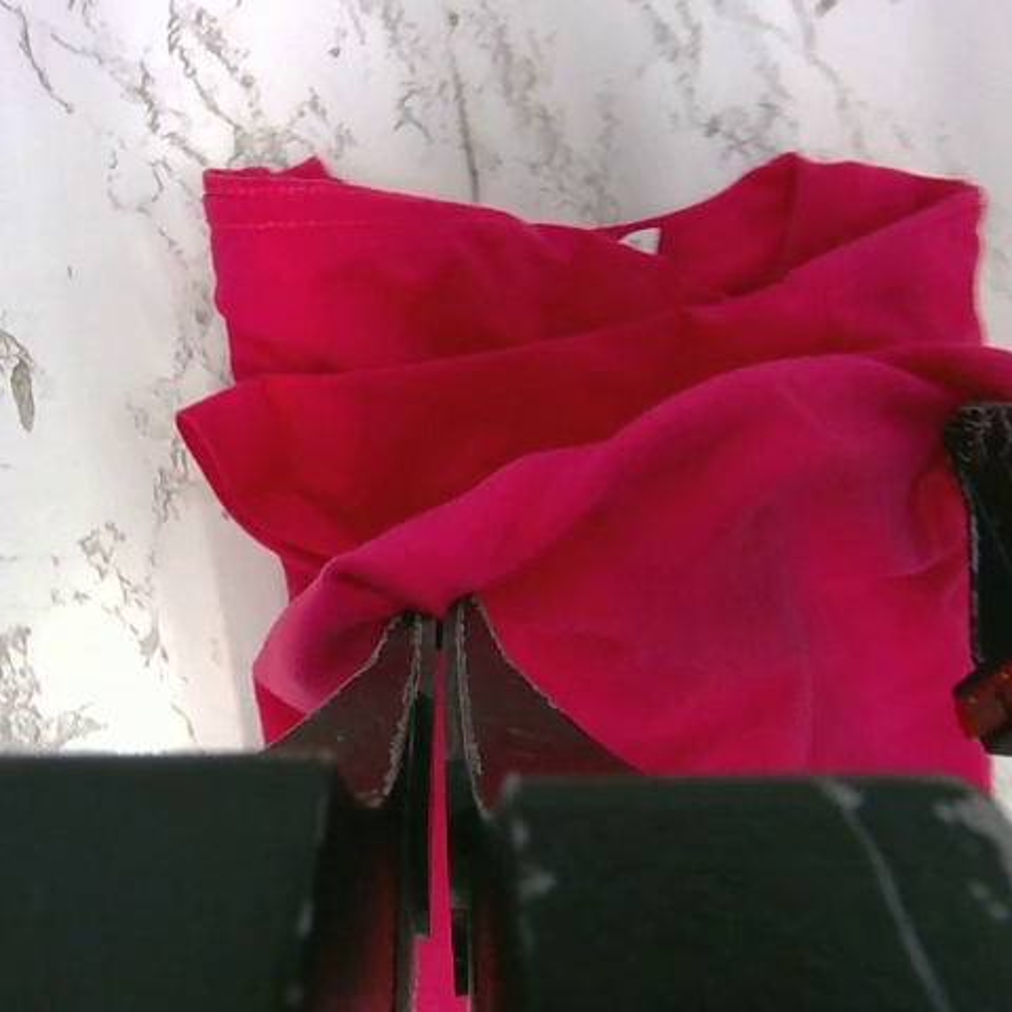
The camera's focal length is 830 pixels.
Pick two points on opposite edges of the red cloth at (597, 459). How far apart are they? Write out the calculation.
Actual size ~ 20.3 cm
Opposite edges: (187, 444), (950, 472)
Size in pixels = sqrt((950 - 187)**2 + (472 - 444)**2) = 764 px
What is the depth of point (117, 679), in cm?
23.6
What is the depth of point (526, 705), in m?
0.09
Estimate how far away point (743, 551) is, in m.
0.20
